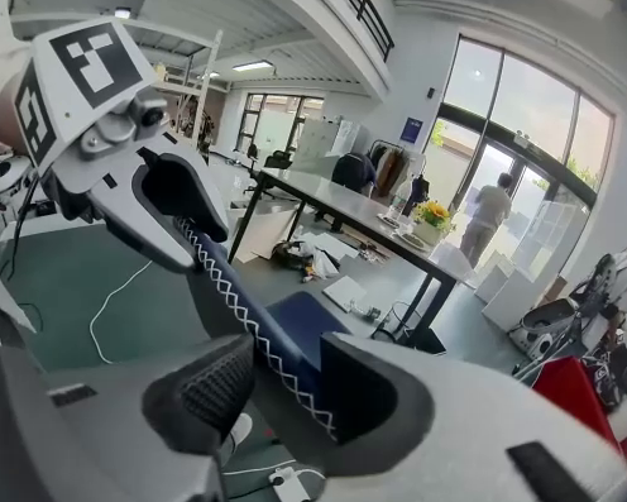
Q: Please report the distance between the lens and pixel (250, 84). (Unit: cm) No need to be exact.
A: 472 cm
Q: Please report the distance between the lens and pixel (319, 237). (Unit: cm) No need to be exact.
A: 230 cm
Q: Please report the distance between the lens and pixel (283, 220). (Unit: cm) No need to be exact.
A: 161 cm
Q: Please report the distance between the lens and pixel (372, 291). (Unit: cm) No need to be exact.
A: 176 cm
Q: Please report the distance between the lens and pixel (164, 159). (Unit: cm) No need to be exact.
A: 12 cm
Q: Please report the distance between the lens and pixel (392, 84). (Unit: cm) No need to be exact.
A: 300 cm
